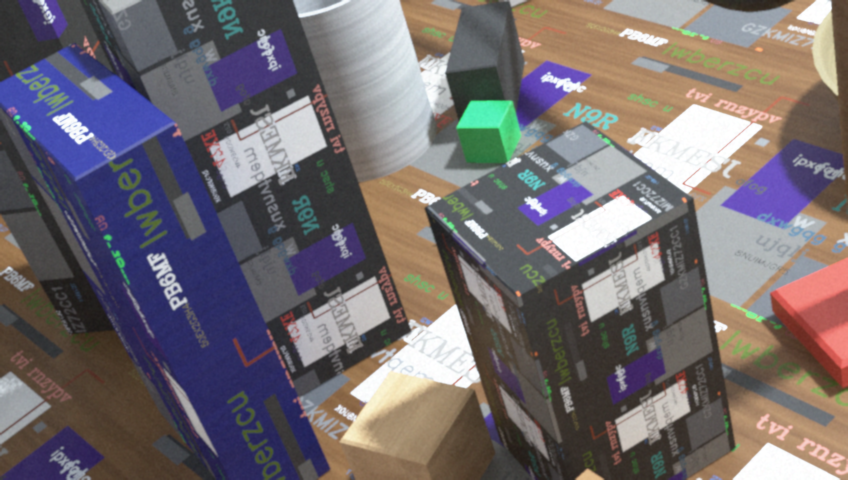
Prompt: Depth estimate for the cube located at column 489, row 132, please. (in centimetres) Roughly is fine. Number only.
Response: 70

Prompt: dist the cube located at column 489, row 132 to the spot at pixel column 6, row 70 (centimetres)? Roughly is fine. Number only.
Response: 25

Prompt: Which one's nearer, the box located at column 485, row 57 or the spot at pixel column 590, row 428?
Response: spot at pixel column 590, row 428

